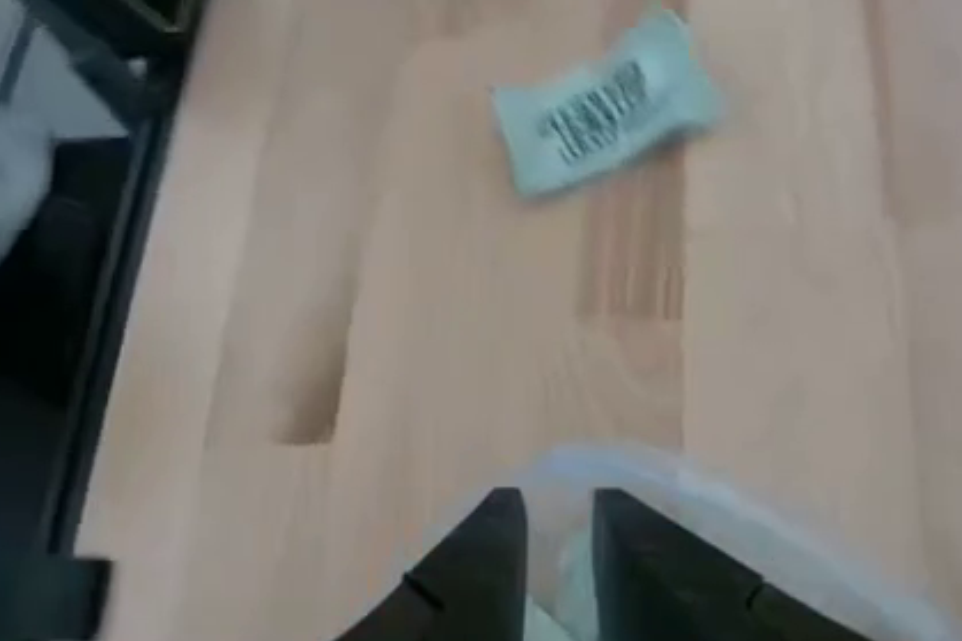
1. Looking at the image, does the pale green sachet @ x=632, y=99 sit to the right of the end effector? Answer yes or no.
yes
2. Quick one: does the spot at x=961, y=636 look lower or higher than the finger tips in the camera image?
lower
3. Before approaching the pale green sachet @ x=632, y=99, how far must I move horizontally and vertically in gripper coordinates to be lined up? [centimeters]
right: 3.1 centimeters / up: 5.9 centimeters
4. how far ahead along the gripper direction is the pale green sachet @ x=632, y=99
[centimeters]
12.2 centimeters
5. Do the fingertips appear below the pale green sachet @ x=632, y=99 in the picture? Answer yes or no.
yes
